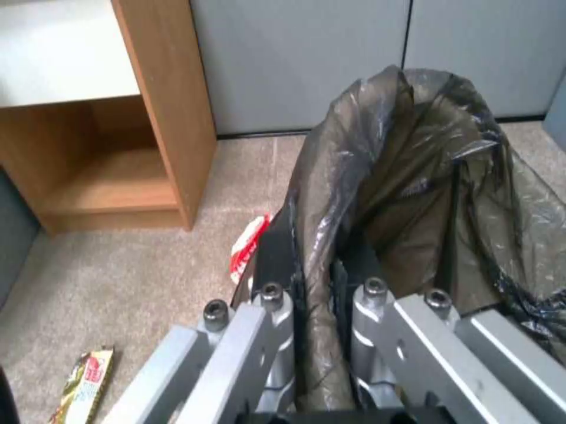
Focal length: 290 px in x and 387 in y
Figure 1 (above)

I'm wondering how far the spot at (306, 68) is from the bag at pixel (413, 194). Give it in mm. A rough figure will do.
750mm
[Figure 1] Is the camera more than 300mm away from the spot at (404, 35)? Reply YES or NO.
YES
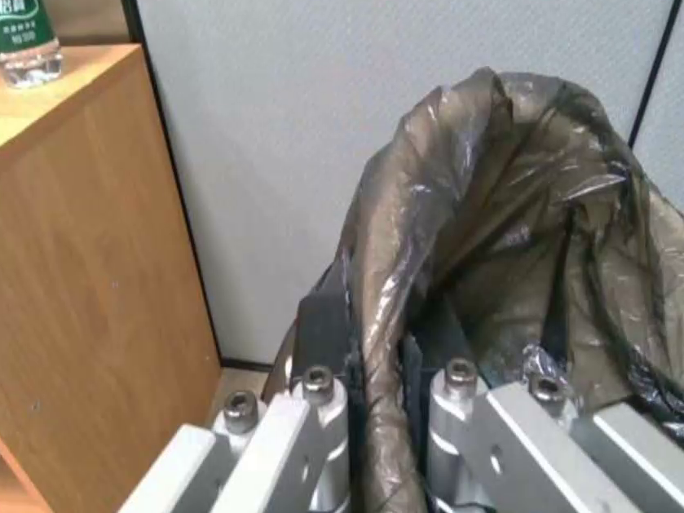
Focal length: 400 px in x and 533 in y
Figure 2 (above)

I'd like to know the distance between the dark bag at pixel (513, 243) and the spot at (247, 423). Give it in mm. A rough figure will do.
119mm
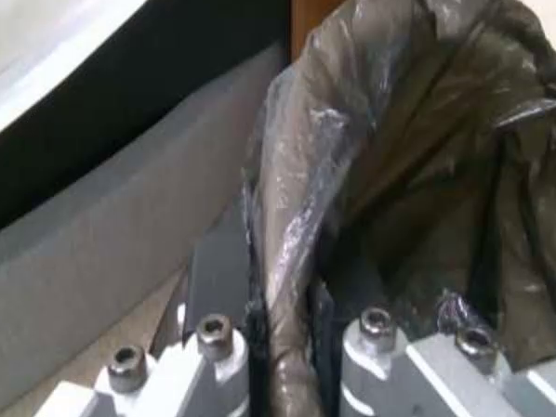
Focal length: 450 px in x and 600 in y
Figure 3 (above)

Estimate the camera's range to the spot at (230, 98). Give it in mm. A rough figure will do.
674mm
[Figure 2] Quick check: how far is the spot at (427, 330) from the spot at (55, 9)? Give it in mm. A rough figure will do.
535mm
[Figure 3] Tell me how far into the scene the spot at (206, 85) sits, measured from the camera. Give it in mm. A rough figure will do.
646mm
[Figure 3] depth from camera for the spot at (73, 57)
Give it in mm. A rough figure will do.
397mm
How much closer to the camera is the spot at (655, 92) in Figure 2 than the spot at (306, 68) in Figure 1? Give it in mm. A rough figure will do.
431mm
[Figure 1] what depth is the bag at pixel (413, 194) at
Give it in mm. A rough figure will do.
154mm
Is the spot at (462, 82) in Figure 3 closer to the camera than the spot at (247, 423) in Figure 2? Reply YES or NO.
NO
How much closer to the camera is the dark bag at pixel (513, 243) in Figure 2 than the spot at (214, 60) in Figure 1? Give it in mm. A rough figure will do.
678mm
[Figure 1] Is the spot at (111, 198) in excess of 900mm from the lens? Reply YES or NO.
NO
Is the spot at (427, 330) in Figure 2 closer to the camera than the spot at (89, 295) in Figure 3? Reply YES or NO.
YES
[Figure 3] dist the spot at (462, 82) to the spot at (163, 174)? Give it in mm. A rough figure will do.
495mm
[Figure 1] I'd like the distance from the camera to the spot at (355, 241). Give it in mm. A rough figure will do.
123mm
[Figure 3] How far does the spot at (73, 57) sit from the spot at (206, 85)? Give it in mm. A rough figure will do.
264mm
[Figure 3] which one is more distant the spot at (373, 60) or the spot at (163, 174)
the spot at (163, 174)
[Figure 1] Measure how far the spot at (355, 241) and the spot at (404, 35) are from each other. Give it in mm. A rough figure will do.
800mm
